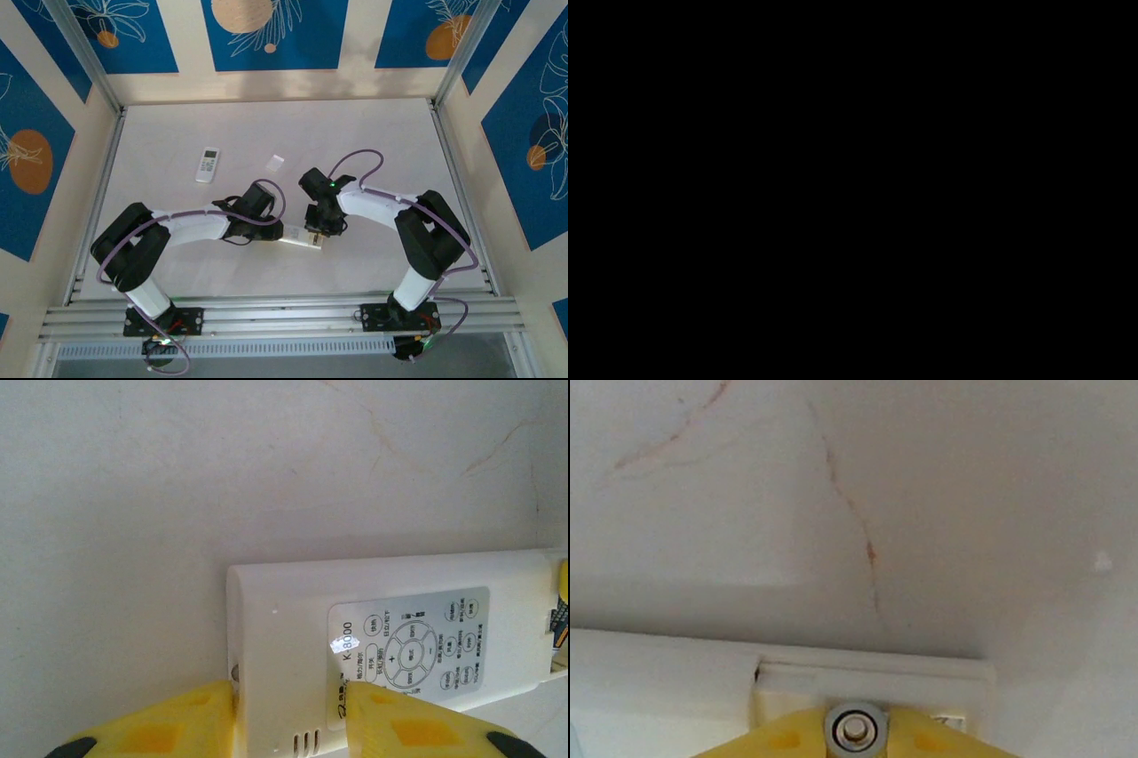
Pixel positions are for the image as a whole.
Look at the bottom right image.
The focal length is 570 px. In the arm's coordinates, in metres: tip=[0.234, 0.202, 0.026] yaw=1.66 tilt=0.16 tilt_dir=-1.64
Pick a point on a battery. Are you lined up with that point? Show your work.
Battery: pixel (855, 731)
Spot straight below the gripper: (860, 741)
Gap right in the picture ≈ 0.000 m
Gap up in the picture ≈ 0.008 m
Picture right, in the arm's axes = (cos(yaw), sin(yaw)) = (cos(1.66), sin(1.66)) = (-0.089, 0.996)
Picture up, in the arm's axes = (-sin(yaw), cos(yaw)) = (-0.996, -0.089)
Move = gap right · picture right + gap up · picture up = 0.000 · (-0.089, 0.996) + 0.008 · (-0.996, -0.089) = (-0.008, -0.001) m
Goal = tip + move = (0.234, 0.202) + (-0.008, -0.001) = (0.226, 0.201) m
Distance to move = √((-0.008)² + (-0.001)²) = 0.008 m
Lined up (within 0.02 m)? 0.008 < 0.02, so yes
